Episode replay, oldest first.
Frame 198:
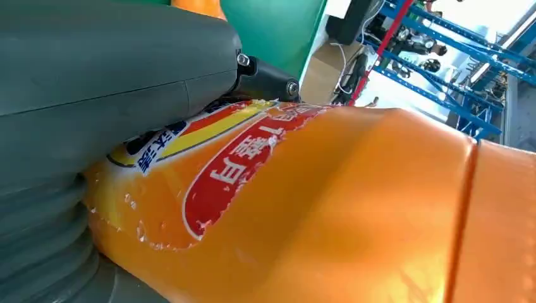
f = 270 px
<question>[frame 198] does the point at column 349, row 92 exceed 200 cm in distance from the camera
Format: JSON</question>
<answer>{"estimate": false}</answer>
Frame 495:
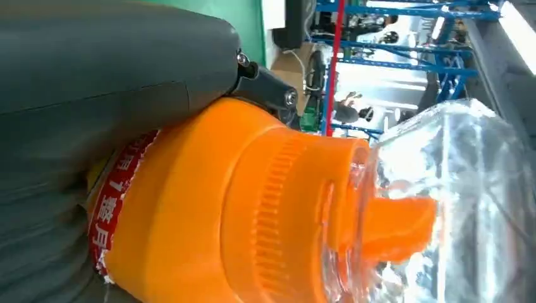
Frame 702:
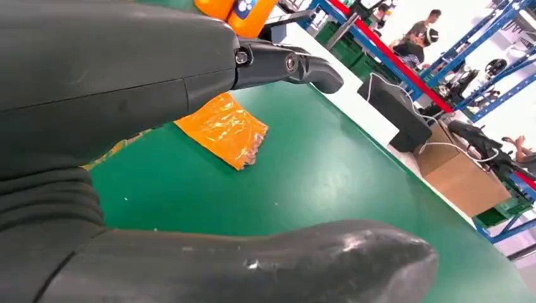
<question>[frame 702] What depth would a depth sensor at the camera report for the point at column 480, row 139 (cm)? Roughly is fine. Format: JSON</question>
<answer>{"estimate_cm": 74}</answer>
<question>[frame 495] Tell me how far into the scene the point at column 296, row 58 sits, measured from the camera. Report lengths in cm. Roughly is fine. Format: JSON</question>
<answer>{"estimate_cm": 97}</answer>
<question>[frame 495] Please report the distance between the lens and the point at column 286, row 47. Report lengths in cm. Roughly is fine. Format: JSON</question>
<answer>{"estimate_cm": 95}</answer>
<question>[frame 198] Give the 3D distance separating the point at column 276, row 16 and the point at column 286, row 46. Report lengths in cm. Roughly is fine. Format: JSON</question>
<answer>{"estimate_cm": 13}</answer>
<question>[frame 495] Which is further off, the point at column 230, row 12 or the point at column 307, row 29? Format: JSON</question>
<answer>{"estimate": "point at column 307, row 29"}</answer>
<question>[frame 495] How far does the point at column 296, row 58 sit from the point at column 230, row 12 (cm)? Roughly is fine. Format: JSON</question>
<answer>{"estimate_cm": 43}</answer>
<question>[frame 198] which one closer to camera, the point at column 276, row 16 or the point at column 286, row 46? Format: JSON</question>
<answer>{"estimate": "point at column 276, row 16"}</answer>
